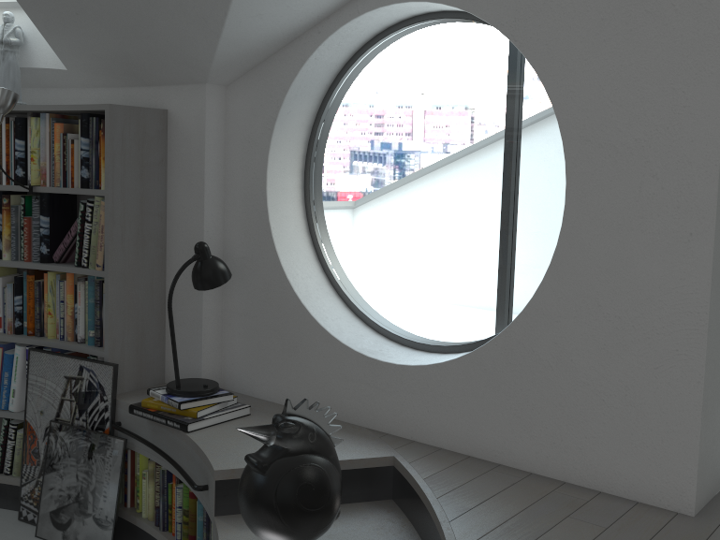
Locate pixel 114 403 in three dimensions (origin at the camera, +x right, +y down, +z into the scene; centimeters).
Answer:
(-114, 62, 385)

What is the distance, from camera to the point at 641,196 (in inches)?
109

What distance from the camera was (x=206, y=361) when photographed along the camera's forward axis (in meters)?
4.01

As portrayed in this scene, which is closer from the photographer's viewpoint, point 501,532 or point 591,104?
point 501,532

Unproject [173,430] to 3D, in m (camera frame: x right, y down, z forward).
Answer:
(-0.79, 0.67, 3.51)

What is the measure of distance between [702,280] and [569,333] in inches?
19.5

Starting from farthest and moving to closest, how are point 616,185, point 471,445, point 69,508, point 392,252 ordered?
point 392,252 → point 69,508 → point 471,445 → point 616,185

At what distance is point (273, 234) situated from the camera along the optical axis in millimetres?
3835

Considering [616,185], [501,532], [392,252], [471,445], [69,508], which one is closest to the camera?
[501,532]

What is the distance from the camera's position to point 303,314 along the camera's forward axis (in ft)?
12.3

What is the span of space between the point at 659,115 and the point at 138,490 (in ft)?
9.08

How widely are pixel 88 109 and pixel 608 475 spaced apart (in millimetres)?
2729

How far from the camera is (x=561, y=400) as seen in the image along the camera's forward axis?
3006 mm

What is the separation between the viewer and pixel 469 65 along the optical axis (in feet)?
110

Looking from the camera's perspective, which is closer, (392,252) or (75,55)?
(75,55)

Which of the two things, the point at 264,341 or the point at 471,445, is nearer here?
the point at 471,445

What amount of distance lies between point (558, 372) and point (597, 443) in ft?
0.91

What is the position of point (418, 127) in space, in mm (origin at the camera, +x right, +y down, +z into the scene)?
(2415, -5837, 33917)

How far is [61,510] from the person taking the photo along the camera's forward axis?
390 centimetres

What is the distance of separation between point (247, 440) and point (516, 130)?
18.1 m

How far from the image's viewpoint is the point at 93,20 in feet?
12.1

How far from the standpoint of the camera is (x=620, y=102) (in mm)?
2789

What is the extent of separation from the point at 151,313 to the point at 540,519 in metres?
2.19
